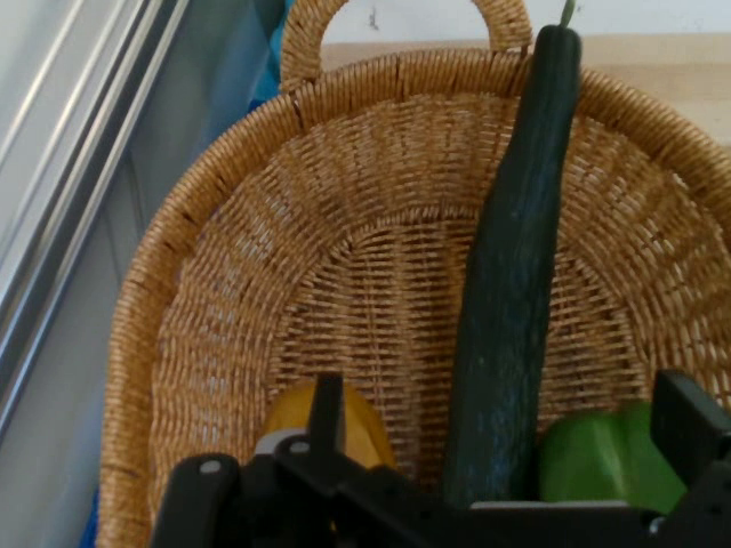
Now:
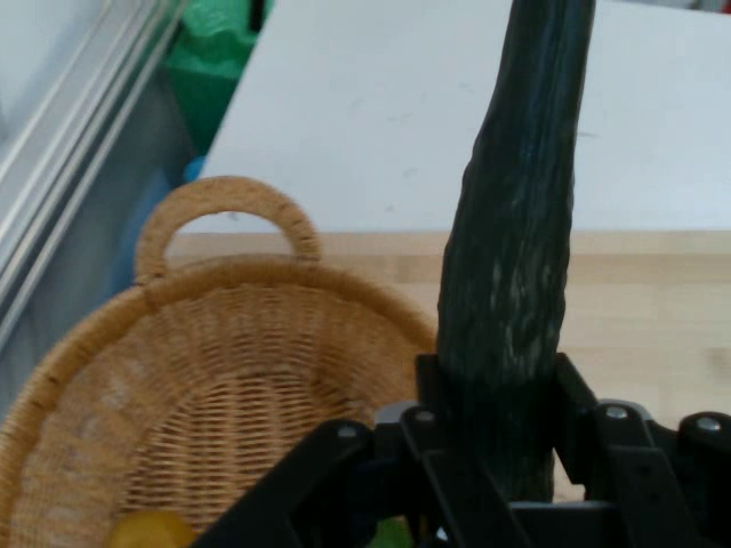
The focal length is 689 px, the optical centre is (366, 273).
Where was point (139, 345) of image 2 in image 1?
[284, 178]
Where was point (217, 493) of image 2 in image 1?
[390, 364]
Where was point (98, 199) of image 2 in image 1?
[189, 33]
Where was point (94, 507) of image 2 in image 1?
[241, 375]
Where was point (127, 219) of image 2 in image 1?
[219, 62]
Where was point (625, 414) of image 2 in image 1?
out of view
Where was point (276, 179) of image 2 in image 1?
out of view
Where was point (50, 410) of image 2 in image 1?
[185, 255]
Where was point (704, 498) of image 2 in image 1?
out of view
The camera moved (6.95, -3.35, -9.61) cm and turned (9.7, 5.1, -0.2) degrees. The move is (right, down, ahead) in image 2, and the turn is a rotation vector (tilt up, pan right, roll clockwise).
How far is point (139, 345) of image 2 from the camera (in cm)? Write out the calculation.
Match in image 1: (284, 178)
Lens distortion: small
With the camera's turn undone = (284, 178) rotated by (-9.7, -5.1, 0.2) degrees = (222, 294)
Shift in x = 222 - 139 = 83 px
Pixels from centre = 222 - 366 = -144 px
Depth = (focal length * move right - pixels from centre * move ahead) / shift = (689 * 6.95 - (-144) * (-9.61)) / 83 = (4788.55 - 1383.84) / 83 = 3404.71 / 83 = 41.0 cm
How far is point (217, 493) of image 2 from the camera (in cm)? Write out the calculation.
Match in image 1: (390, 364)
Lens distortion: small
With the camera's turn undone = (390, 364) rotated by (-9.7, -5.1, 0.2) degrees = (328, 487)
Shift in x = 328 - 217 = 111 px
Pixels from centre = 328 - 366 = -38 px
Depth = (focal length * move right - pixels from centre * move ahead) / shift = (689 * 6.95 - (-38) * (-9.61)) / 111 = (4788.55 - 365.18) / 111 = 4423.37 / 111 = 39.9 cm
